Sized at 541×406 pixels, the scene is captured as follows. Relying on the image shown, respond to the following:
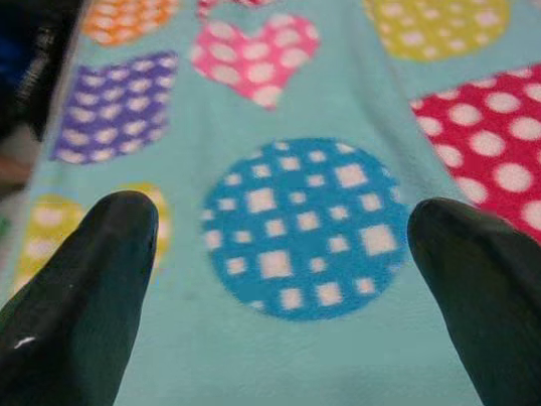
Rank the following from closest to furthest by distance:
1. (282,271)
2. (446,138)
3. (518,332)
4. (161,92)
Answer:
(518,332), (282,271), (446,138), (161,92)

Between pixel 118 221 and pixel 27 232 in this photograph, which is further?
pixel 27 232

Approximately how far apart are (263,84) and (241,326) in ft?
0.482

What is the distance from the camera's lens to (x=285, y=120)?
224 mm

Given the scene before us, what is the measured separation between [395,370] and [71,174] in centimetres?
19.1

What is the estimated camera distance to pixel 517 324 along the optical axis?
2.58 inches

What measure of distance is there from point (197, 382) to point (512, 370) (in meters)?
0.115

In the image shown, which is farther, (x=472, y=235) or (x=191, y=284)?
(x=191, y=284)

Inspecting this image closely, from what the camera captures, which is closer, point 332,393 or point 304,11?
point 332,393

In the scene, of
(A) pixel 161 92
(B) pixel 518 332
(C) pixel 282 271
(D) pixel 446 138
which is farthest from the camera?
(A) pixel 161 92

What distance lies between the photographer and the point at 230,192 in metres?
0.201

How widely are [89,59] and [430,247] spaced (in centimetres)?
29.3

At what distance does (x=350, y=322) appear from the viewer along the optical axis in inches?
6.08

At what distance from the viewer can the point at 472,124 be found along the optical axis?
20.0 centimetres

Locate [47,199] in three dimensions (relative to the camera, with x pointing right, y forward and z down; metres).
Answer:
(-0.120, 0.217, -0.002)

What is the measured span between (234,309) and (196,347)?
2.0cm

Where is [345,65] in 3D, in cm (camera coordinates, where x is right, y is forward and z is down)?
(4.5, 24.1, -8.1)

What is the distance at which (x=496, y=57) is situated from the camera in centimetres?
22.4

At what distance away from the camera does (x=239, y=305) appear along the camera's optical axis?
0.168 meters

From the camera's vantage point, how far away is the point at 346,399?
139 millimetres

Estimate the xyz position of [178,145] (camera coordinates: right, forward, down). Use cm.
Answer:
(-5.1, 22.8, -3.2)

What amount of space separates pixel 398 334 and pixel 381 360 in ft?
0.035

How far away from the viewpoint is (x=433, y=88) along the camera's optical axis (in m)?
0.218
